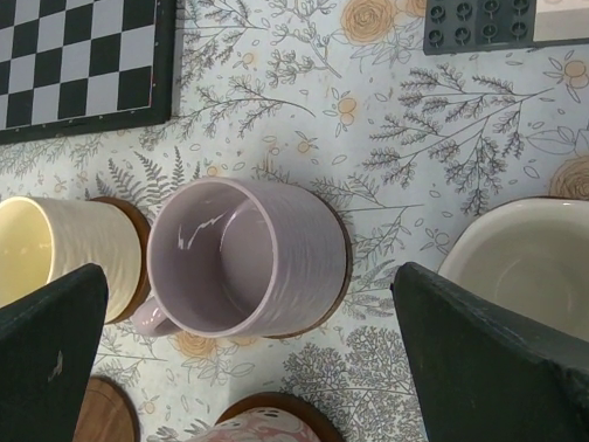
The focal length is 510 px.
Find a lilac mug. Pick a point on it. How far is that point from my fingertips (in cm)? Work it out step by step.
Where the fingertips would meet: pixel (249, 272), depth ≈ 14.9 cm
Lilac mug: pixel (249, 239), depth ≈ 37.8 cm
Forward = object depth - fingertip depth = 37.8 - 14.9 = 22.9 cm
Right of the fingertips ≈ -0.2 cm
Down from the fingertips ≈ 0.3 cm
Straight-line distance = sqrt(forward^2 + right^2 + down^2) = sqrt(22.9^2 + (-0.2)^2 + 0.3^2) = 22.9 cm
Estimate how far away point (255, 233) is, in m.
0.38
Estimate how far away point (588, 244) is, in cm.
21.0
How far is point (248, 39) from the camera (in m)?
0.40
